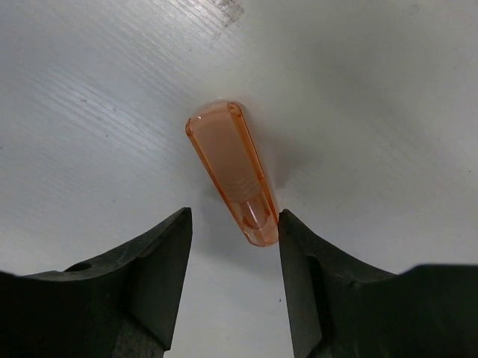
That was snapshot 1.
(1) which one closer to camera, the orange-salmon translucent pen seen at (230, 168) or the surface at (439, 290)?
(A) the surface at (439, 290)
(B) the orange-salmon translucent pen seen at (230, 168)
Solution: (A) the surface at (439, 290)
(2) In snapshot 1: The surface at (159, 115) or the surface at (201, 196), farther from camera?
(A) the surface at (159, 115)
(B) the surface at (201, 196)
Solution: (B) the surface at (201, 196)
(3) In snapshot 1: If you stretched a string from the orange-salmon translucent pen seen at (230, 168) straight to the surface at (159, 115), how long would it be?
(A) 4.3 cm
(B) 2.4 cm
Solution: (A) 4.3 cm
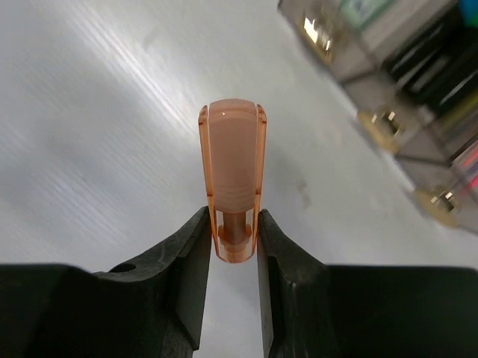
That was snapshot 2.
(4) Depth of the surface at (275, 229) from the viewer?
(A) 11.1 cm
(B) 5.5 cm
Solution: (A) 11.1 cm
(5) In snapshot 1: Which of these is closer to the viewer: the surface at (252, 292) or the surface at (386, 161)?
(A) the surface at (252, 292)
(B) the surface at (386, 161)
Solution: (B) the surface at (386, 161)
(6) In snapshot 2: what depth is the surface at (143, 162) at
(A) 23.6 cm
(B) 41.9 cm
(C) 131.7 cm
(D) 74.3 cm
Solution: (A) 23.6 cm
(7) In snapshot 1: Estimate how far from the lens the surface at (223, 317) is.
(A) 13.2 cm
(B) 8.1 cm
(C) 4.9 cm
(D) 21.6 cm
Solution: (D) 21.6 cm
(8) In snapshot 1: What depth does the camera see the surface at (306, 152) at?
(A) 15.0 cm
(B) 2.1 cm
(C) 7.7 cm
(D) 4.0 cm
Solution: (A) 15.0 cm
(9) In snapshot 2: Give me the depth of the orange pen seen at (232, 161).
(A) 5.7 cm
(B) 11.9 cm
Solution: (B) 11.9 cm
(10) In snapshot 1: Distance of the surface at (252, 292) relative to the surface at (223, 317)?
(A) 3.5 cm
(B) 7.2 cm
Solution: (A) 3.5 cm
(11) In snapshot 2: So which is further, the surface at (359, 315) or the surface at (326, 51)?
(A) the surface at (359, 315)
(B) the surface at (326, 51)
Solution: (B) the surface at (326, 51)
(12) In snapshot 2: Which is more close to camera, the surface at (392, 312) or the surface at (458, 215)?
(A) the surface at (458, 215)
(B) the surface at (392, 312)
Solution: (B) the surface at (392, 312)
